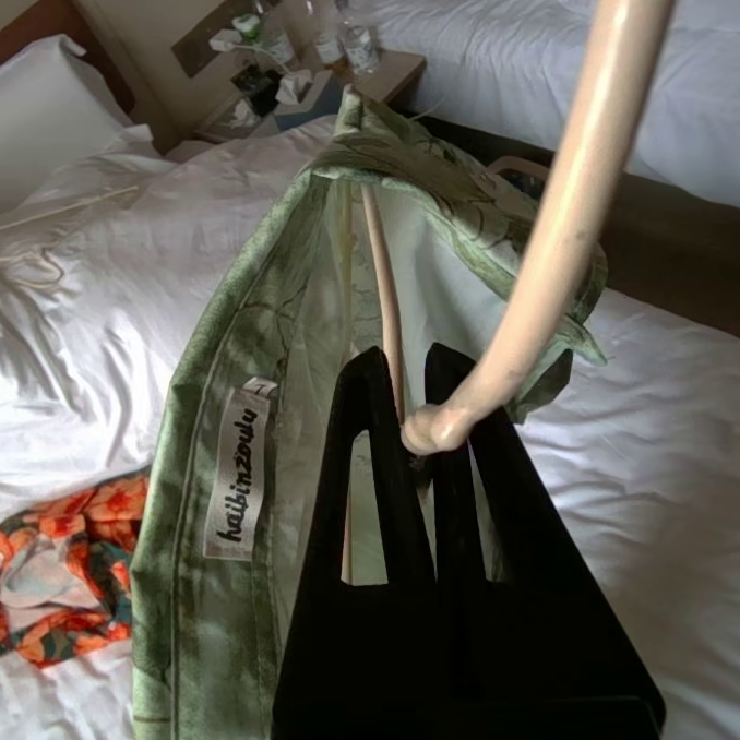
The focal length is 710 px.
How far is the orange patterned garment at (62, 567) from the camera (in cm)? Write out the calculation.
Physical size ~ 22.8 cm
Edges: (41, 504), (91, 651)
Size in the image = sqrt((91 - 41)**2 + (651 - 504)**2) = 155 px
Depth = focal length * physical size / size in the image = 710 * 22.8 / 155 = 104.4 cm
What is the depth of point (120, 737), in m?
0.934
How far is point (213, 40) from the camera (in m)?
1.950
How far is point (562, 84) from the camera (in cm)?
147.9
